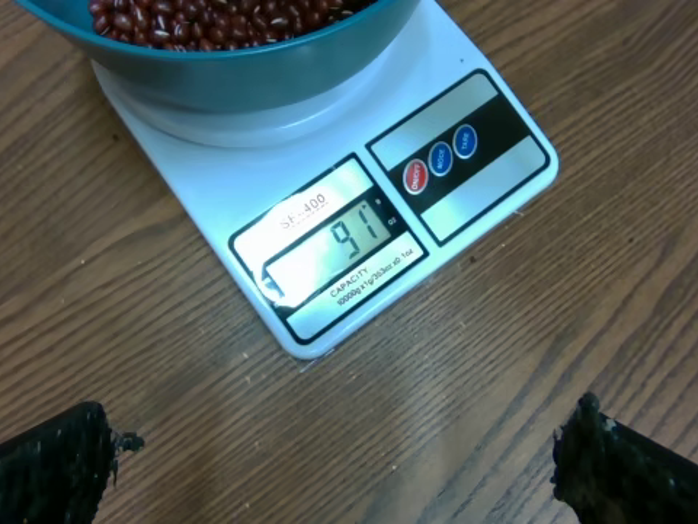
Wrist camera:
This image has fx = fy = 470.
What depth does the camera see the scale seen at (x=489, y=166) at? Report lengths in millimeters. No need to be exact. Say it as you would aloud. two hundred thirteen millimetres
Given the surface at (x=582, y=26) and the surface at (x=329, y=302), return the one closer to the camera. the surface at (x=329, y=302)
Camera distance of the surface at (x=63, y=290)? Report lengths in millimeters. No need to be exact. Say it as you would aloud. two hundred twelve millimetres
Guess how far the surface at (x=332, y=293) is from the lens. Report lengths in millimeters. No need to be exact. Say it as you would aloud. one hundred ninety-nine millimetres
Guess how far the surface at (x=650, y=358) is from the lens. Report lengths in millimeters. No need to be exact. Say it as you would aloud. two hundred thirteen millimetres
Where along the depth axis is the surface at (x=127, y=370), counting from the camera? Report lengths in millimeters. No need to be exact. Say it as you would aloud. two hundred five millimetres
